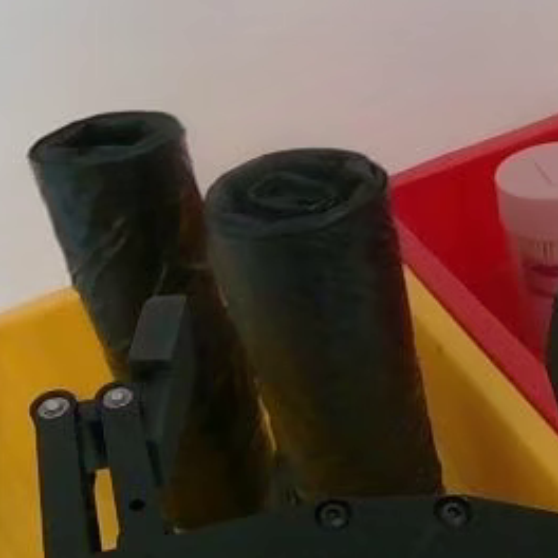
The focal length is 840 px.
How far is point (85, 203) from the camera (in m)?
0.249
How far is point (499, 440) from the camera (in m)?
0.253
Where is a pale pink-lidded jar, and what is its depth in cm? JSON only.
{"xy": [556, 184], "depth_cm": 34.4}
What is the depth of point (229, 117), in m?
0.440
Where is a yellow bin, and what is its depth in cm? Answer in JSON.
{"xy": [501, 453], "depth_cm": 25.3}
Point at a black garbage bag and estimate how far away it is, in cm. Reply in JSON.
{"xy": [303, 252], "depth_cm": 18.5}
